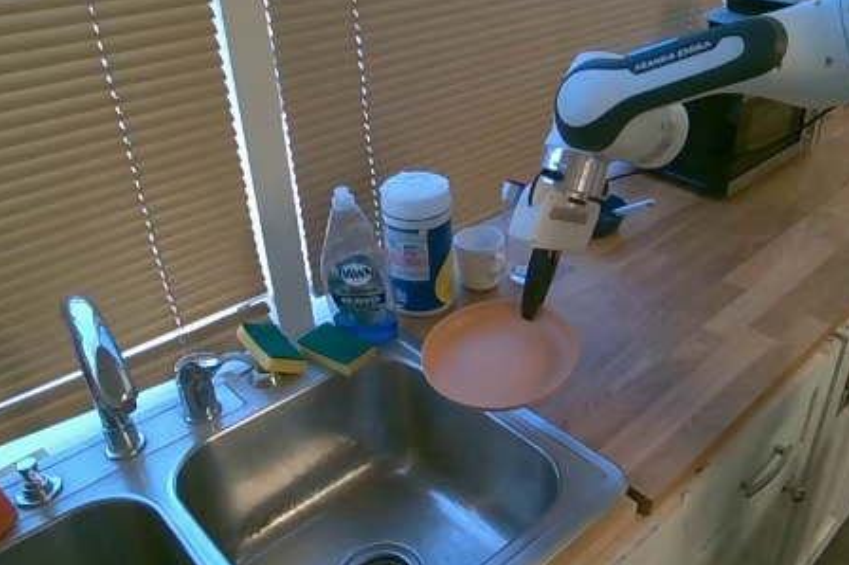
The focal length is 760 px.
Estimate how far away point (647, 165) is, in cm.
93.8
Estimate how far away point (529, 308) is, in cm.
103.4
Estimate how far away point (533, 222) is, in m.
0.93
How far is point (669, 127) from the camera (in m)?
0.90
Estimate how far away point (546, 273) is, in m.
1.01
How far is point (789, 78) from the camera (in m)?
0.75
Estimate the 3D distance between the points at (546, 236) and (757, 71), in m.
0.32
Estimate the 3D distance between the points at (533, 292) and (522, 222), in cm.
12.7
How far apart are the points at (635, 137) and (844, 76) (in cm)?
22.5
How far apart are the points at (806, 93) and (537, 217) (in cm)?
32.7
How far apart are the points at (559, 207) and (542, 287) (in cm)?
11.5
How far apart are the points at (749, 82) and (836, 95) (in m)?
0.09
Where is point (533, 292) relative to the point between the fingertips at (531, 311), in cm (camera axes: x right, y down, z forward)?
0.2, -2.6, -1.4
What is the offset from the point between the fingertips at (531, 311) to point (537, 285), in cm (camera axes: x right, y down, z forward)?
0.6, -3.7, -1.8
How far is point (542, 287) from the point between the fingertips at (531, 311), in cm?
4.3
